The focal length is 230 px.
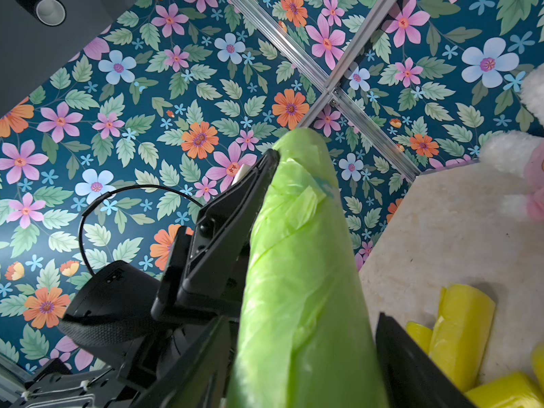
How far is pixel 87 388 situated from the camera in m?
0.238

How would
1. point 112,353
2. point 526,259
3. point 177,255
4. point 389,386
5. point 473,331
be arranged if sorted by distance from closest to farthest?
point 389,386 → point 177,255 → point 112,353 → point 473,331 → point 526,259

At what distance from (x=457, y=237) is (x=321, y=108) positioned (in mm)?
484

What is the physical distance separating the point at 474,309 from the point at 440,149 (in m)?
0.454

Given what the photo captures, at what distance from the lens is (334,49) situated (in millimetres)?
581

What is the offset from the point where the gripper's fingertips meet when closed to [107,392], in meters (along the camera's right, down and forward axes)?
(-0.159, 0.107, 0.129)

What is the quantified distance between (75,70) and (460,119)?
0.977m

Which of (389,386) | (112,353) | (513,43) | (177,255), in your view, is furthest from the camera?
(513,43)

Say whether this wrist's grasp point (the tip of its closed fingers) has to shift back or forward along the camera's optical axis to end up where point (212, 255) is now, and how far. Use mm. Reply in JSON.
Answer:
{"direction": "forward", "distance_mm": 19}

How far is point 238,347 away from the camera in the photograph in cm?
7.4

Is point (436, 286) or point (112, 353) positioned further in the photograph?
point (436, 286)

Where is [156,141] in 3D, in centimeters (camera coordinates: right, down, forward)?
(-31.7, -16.4, 67.0)

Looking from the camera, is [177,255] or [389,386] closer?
[389,386]

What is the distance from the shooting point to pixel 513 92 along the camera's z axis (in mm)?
373

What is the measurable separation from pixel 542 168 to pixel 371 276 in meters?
0.383

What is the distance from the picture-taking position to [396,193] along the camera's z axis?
2.399 ft

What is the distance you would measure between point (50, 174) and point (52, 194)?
4.8 centimetres

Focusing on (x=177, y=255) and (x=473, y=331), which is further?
(x=473, y=331)

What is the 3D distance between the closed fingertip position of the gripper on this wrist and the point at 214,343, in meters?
0.038

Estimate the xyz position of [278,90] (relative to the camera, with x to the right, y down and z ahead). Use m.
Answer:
(0.025, -0.333, 0.712)

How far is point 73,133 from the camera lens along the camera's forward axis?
2.124ft

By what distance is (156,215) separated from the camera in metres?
0.664

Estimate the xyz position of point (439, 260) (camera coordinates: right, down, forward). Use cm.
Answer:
(33.1, 10.4, 41.9)

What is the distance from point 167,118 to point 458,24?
69.8 cm

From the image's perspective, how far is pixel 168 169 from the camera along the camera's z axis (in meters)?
0.671

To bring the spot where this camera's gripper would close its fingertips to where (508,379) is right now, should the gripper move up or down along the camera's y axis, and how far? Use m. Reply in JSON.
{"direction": "down", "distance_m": 0.117}

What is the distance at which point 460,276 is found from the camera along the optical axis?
363 mm
